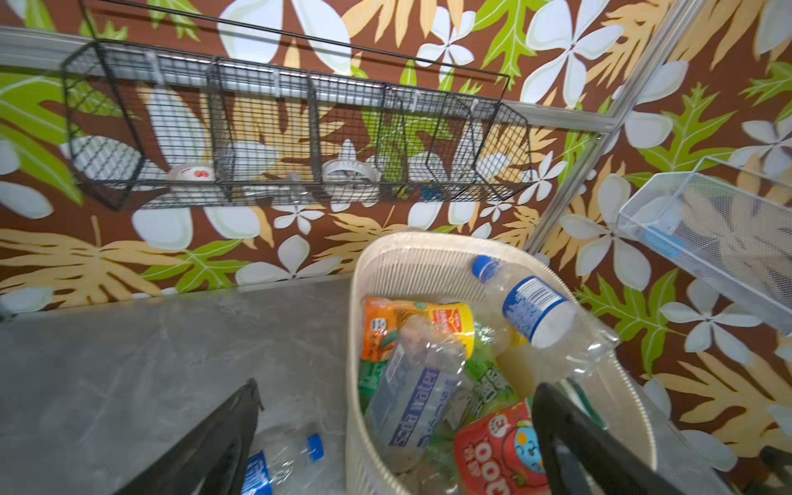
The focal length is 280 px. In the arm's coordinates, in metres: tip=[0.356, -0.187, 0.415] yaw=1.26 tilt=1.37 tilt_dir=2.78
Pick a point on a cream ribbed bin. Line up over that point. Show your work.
Cream ribbed bin: at (411, 265)
Spot straight below the gripper: below the picture
Offset right in the picture: about 0.057 m
Offset up in the picture: about 0.223 m
Picture right, in the arm's axes = (cos(yaw), sin(yaw)) = (cos(1.26), sin(1.26)) = (0.306, 0.952)
Picture up, in the arm's axes = (-sin(yaw), cos(yaw)) = (-0.952, 0.306)
Move = offset right * picture right + offset up * picture up = 0.057 * (0.306, 0.952) + 0.223 * (-0.952, 0.306) = (-0.195, 0.123) m
Target = tip + move = (0.356, -0.187) + (-0.195, 0.123) = (0.161, -0.064) m
Distance to move = sqrt((-0.195)^2 + 0.123^2) = 0.231 m
Lined up already (within 0.02 m)? 0.231 >= 0.02, so no
